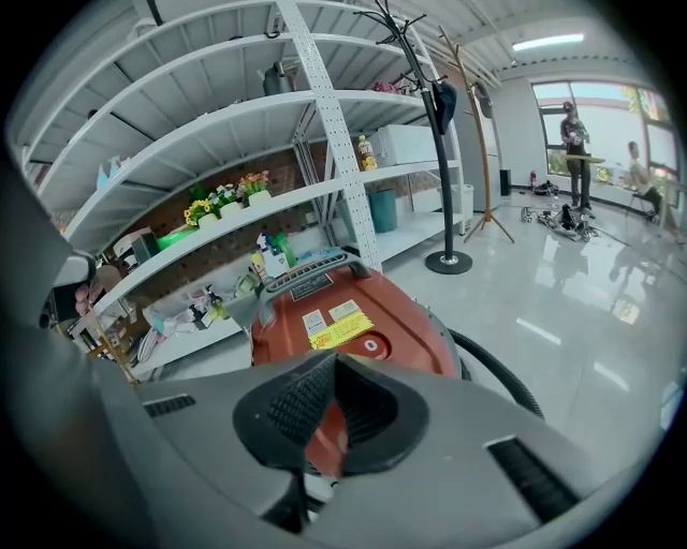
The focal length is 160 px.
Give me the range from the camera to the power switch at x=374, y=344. Approximately 13.4 cm.
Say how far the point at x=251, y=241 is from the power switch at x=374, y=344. Best guess: 127.9 cm.
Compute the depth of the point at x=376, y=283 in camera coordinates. About 20.2 cm.
